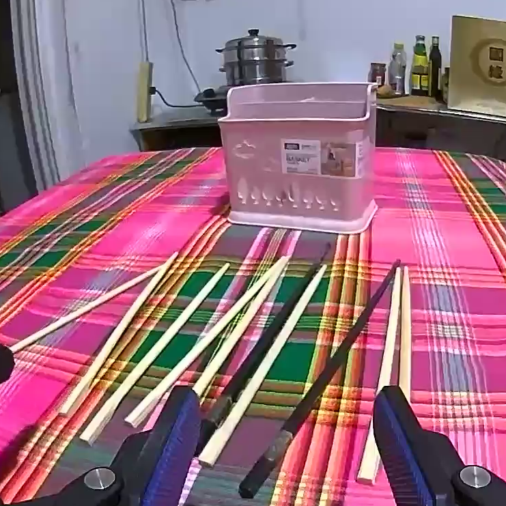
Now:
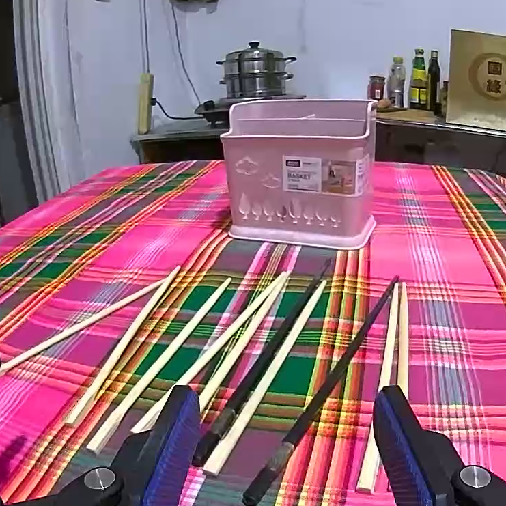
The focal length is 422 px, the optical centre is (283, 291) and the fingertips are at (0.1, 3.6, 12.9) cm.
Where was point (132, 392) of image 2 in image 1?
[127, 381]
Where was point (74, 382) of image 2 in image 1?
[69, 371]
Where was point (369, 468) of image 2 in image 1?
[370, 458]
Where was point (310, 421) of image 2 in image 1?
[309, 409]
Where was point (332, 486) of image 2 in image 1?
[332, 476]
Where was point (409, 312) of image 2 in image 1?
[411, 297]
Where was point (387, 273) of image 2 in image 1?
[389, 257]
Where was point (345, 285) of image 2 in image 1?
[346, 269]
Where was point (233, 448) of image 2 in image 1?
[229, 437]
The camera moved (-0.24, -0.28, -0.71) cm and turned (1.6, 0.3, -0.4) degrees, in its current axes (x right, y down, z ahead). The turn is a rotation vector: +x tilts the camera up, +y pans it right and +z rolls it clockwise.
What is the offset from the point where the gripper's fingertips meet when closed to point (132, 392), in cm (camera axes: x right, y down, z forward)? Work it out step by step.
Match in image 1: (127, 381)
Lens distortion: too large to triangulate
Depth by eye ≈ 23.5 cm
Right of the camera ≈ -9.0 cm
Down from the camera ≈ 6.1 cm
From the fingertips = (right, down, depth) - fingertips = (-9.0, 6.1, 23.5) - (0.1, 3.6, 12.9) = (-9.1, 2.5, 10.6) cm
Between the fingers? no
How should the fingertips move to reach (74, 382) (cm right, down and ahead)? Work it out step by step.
Match in image 1: (69, 371)
Lens distortion: noticeable, but triangulation still works here
Without the rotation = (69, 371) rotated by (-1.6, -0.3, 0.4) degrees = (64, 382)
Parallax in x = 64 - 74 = -10 px
Pixels from centre = 64 - 283 = -219 px
Depth = (focal length * move right - pixels from centre * move ahead) / parallax = (422 * (-0.24) - (-219) * (-0.71)) / (-10) = (-101.28 - 155.49) / (-10) = -256.77 / (-10) = 25.7 cm
Right of the camera ≈ -14.2 cm
Down from the camera ≈ 6.2 cm
From the fingertips = (right, down, depth) - fingertips = (-14.2, 6.2, 25.7) - (0.1, 3.6, 12.9) = (-14.3, 2.6, 12.8) cm
Between the fingers? no
